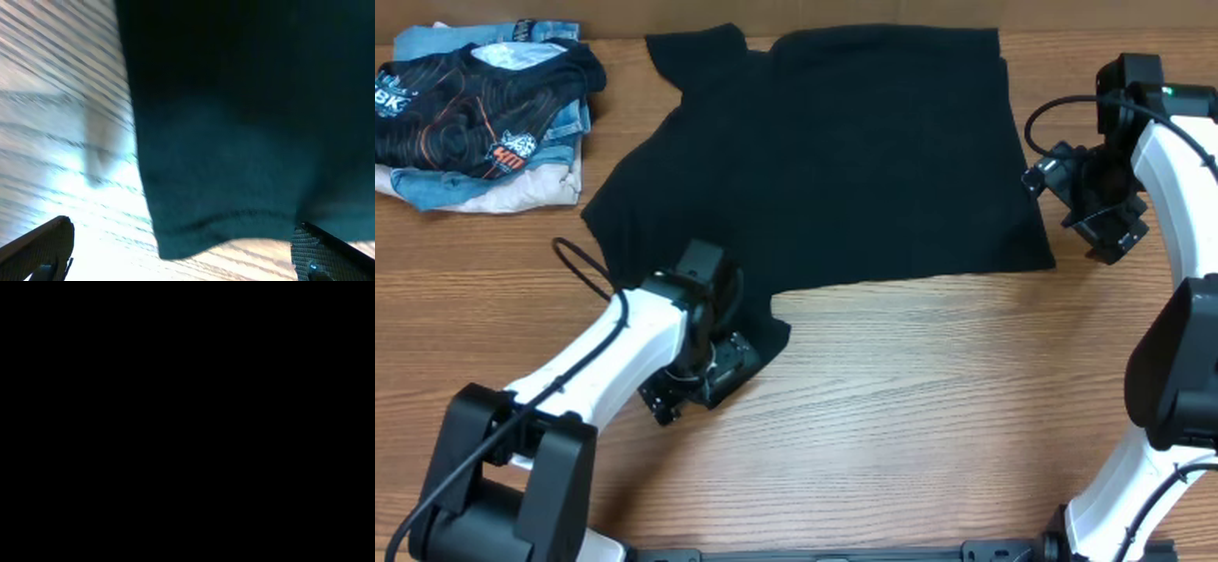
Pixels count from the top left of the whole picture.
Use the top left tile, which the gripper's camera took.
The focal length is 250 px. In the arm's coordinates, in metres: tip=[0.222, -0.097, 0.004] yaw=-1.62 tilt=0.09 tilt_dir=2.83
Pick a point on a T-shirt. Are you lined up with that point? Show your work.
T-shirt: pixel (262, 117)
Where the gripper would land: (183, 203)
Error right in the image: about 0.027 m
Error up in the image: about 0.040 m
Image right, in the arm's axes = (cos(yaw), sin(yaw)) = (cos(-1.62), sin(-1.62)) = (-0.049, -0.999)
Image up, in the arm's axes = (-sin(yaw), cos(yaw)) = (0.999, -0.049)
Move = error right * image right + error up * image up = 0.027 * (-0.049, -0.999) + 0.040 * (0.999, -0.049) = (0.039, -0.029) m
Goal = tip + move = (0.222, -0.097) + (0.039, -0.029) = (0.261, -0.126) m
Distance to move = sqrt(0.039^2 + (-0.029)^2) = 0.049 m
Lined up (within 0.02 m)? 0.049 >= 0.02, so no
